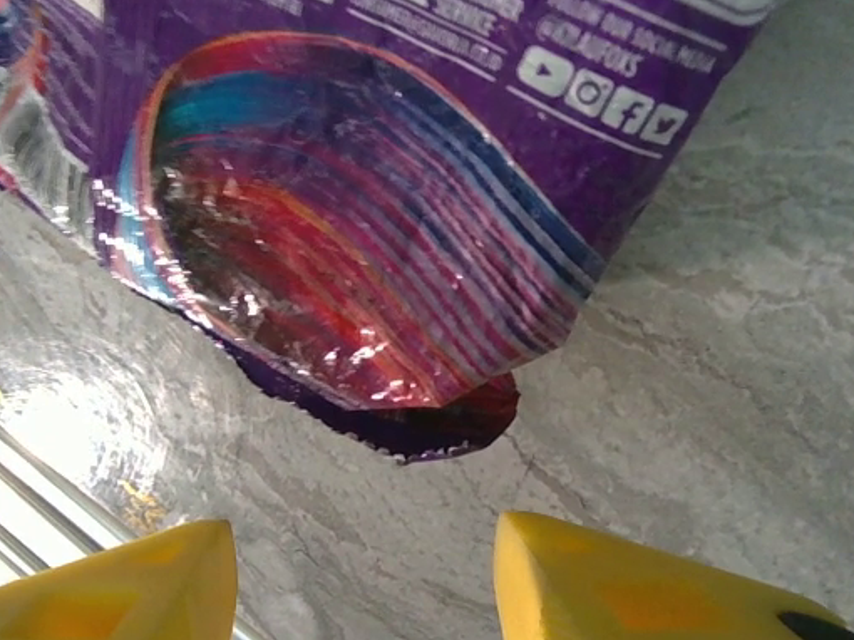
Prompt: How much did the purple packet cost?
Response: The photo doesn't show what the packet cost, so I can't tell.

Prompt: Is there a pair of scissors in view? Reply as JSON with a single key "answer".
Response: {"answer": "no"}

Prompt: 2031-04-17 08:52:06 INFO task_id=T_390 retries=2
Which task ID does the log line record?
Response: The log line records the task ID T_390.

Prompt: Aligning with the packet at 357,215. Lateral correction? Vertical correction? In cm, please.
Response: Left 0.1 cm, then up 4.9 cm

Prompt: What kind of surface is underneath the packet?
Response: It is a grey, marbled, stone-like surface.

